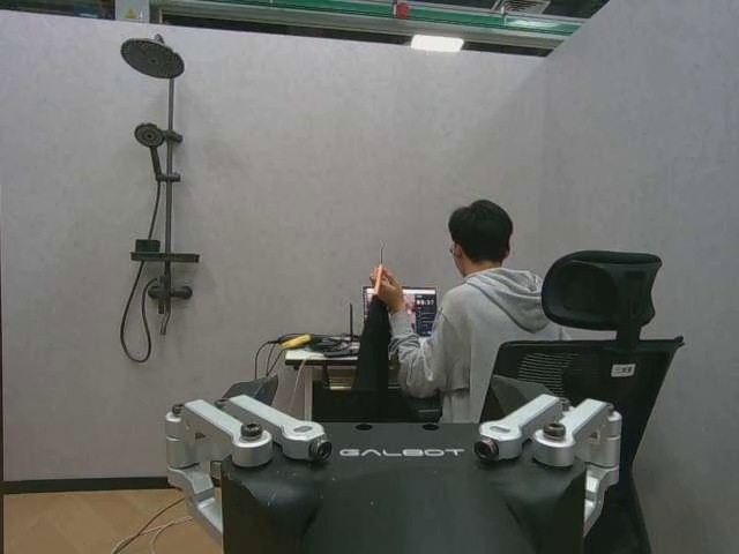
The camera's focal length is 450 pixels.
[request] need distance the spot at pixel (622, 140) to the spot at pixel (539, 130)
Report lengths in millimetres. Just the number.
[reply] 649
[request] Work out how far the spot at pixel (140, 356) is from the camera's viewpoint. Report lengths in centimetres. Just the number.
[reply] 213.8
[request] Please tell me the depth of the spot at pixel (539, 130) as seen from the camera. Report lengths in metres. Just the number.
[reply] 2.307
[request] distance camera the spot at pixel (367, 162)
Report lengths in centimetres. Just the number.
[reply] 222.4
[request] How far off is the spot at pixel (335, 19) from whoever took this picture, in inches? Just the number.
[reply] 145.8
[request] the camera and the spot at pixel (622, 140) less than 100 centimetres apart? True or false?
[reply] false
